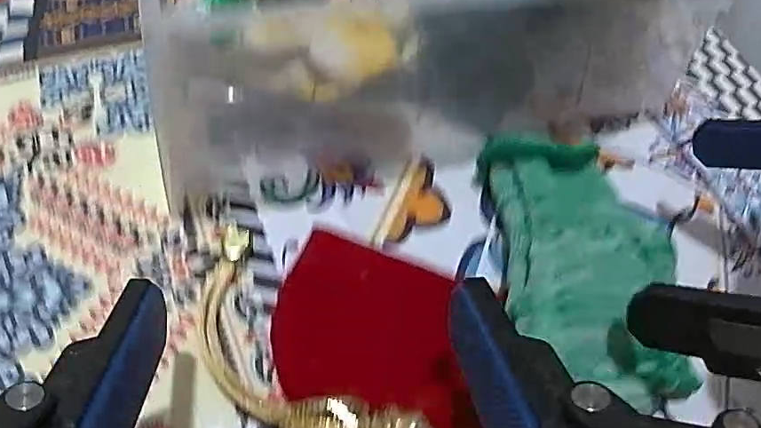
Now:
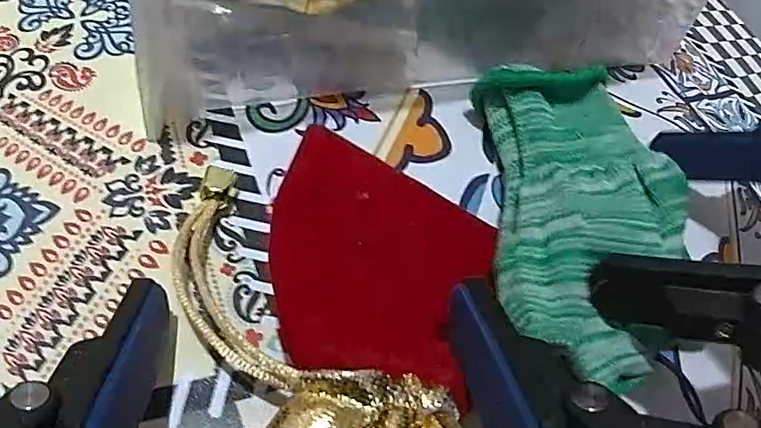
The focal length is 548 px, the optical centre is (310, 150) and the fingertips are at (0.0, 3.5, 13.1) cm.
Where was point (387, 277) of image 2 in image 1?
[391, 345]
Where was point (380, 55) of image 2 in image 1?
[384, 125]
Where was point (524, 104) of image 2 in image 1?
[527, 169]
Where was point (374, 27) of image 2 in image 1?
[377, 101]
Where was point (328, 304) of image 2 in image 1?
[335, 364]
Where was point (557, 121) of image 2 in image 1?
[558, 185]
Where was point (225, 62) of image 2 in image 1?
[240, 138]
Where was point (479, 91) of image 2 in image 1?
[482, 161]
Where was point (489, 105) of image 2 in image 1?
[494, 170]
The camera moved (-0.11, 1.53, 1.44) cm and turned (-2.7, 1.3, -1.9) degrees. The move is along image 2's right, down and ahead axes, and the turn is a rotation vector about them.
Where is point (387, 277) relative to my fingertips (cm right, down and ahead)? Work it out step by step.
Same point in image 1: (391, 345)
Lens distortion: too large to triangulate
Estimated depth ≈ 13.0 cm
Right of the camera = (x − centre x) × depth ÷ focal length = (387 − 310) × 13.0 ÷ 548 = 1.8 cm
Down from the camera = (y − centre y) × depth ÷ focal length = (277 − 150) × 13.0 ÷ 548 = 3.0 cm
Offset = (right, down, depth) − fingertips = (1.8, 3.0, 13.0) − (0.0, 3.5, 13.1) = (1.8, -0.5, -0.1) cm
Between the fingers? yes
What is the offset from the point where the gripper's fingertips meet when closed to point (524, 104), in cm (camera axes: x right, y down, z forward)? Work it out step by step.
Same point in image 1: (527, 169)
Lens distortion: too large to triangulate
Estimated depth ≈ 16.5 cm
Right of the camera ≈ 6.8 cm
Down from the camera ≈ -1.5 cm
Offset = (right, down, depth) − fingertips = (6.8, -1.5, 16.5) − (0.0, 3.5, 13.1) = (6.8, -5.0, 3.4) cm
Between the fingers? no
